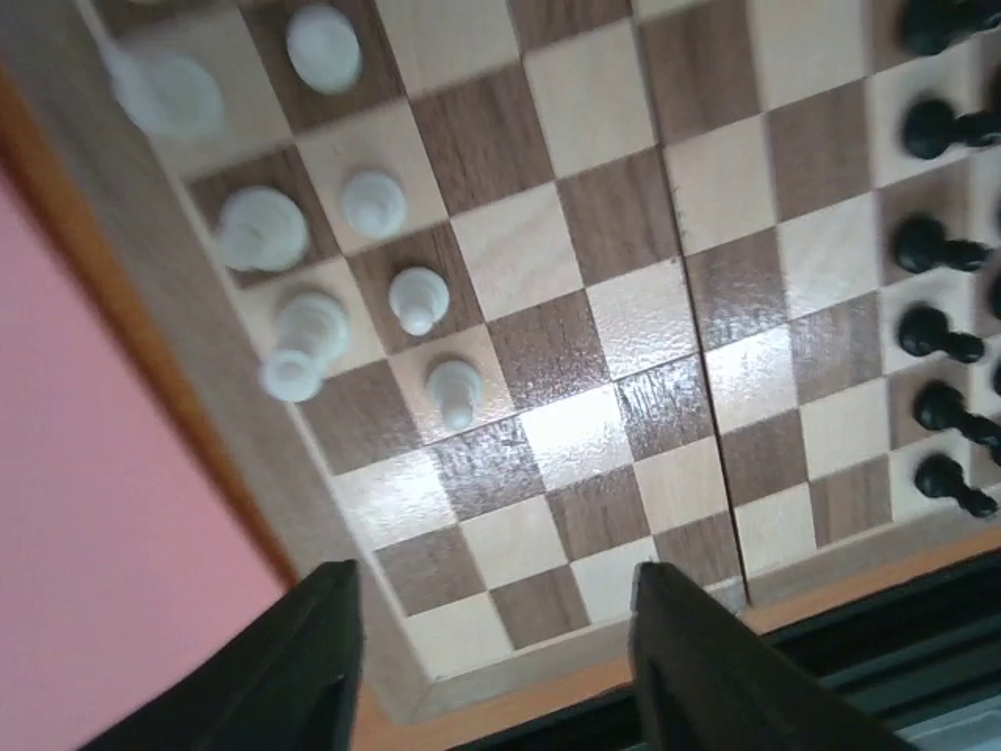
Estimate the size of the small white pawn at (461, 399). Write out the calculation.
Actual size: about 2.0 cm
Endpoints: (442, 363), (473, 421)
Apparent size = sqrt((473 - 442)^2 + (421 - 363)^2) = 66 px
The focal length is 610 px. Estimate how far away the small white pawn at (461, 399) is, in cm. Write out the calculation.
Depth = focal length * actual size / apparent size = 610 * 2.0 / 66 = 18.5 cm
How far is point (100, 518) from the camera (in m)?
0.21
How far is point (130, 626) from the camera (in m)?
0.22
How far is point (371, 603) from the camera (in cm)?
20.7
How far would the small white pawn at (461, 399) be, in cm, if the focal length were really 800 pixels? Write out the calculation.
Depth = focal length * actual size / apparent size = 800 * 2.0 / 66 = 24.2 cm
